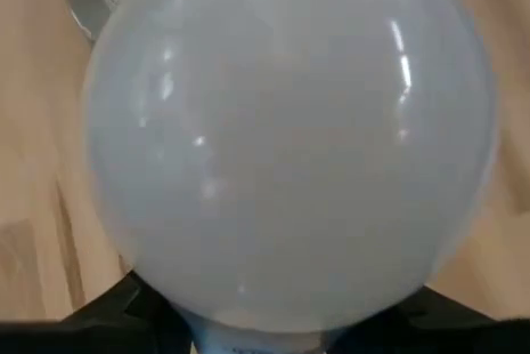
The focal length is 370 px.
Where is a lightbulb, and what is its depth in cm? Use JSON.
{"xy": [314, 101], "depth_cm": 5.2}
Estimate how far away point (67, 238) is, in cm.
23.2
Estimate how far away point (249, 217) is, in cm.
5.4
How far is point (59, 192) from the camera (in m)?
0.24
